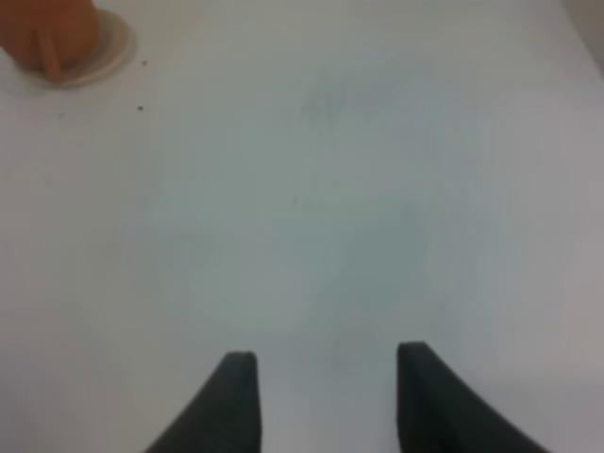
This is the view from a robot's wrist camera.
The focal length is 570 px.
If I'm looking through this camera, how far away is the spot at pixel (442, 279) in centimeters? 39.2
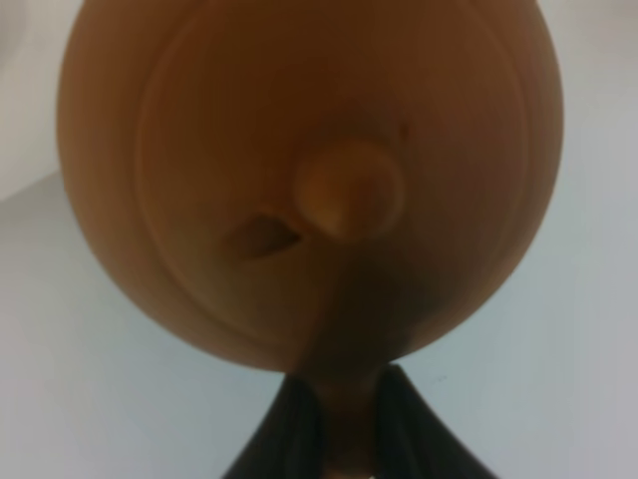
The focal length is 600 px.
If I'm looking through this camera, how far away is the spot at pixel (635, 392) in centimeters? 32.0
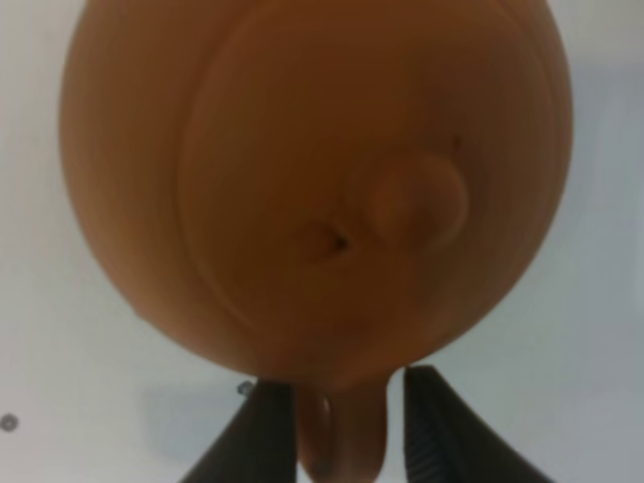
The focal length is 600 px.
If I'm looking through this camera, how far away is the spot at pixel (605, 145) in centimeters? 17.0
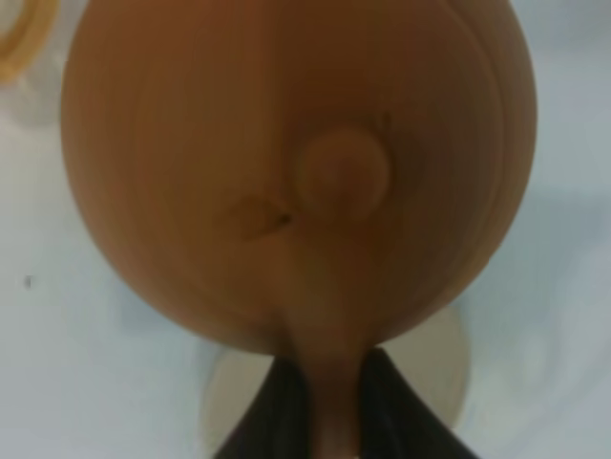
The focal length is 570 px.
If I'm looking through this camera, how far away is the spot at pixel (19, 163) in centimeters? 16.5
